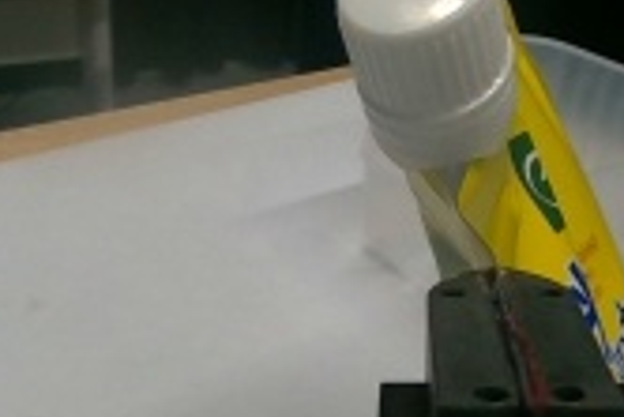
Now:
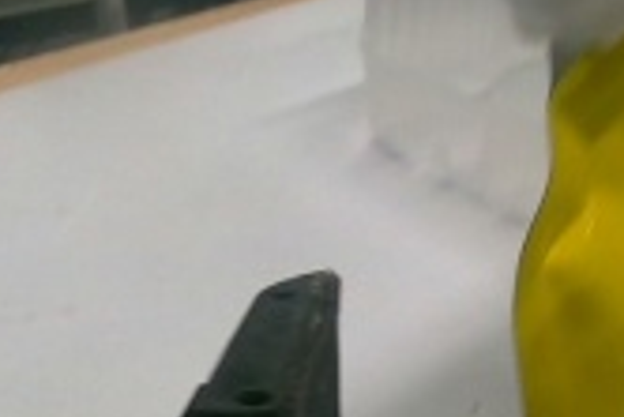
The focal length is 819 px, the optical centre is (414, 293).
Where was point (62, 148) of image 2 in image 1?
[40, 232]
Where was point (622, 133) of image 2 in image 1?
moved
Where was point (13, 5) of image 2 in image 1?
out of view
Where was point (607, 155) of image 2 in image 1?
moved
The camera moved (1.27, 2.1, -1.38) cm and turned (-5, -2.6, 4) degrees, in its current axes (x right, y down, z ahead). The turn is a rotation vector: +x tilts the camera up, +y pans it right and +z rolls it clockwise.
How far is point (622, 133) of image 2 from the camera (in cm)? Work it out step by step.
Match in image 1: it moved, so can't triangulate
Depth ~ 13.1 cm
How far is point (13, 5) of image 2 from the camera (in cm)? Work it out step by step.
Match in image 1: out of view, so can't triangulate
Depth ~ 163.0 cm
